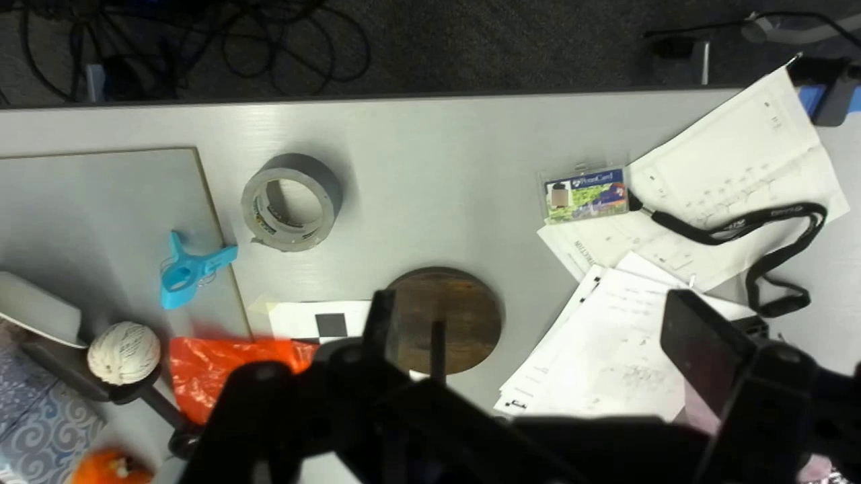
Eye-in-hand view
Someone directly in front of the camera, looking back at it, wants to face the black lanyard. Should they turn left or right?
left
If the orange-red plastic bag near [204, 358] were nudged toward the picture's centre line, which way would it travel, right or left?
right
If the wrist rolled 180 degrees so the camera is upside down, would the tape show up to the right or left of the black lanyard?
right
